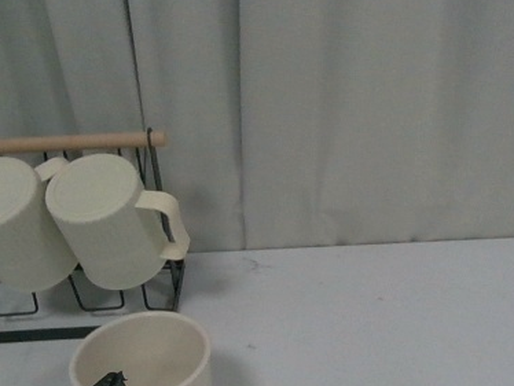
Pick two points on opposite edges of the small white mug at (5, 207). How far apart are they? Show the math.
Real size ≈ 11.5 cm
Endpoints: (0, 157), (15, 289)
Size in the image = sqrt((15 - 0)^2 + (289 - 157)^2) = 133 px
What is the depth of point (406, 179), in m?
0.605
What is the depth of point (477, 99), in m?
0.548
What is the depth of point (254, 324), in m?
0.537
